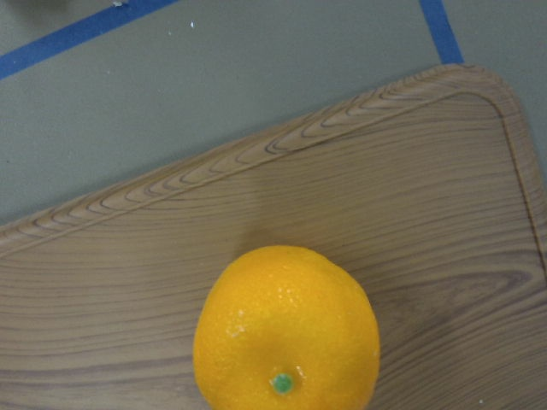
Could you tell me how far apart the point at [232, 239] and the point at [64, 330] really are? 93mm
Not the pixel distance, the real one: how far is the point at [17, 366] from the point at [97, 213]? 88mm
Does the gap between the lens and the point at [29, 162] exceed 300mm? (Y/N) N
depth of the point at [457, 309] 188mm
Checking: how far is the point at [29, 162] from the point at [345, 237]? 158mm
Please report the distance between the lens and the point at [345, 237]. 184mm
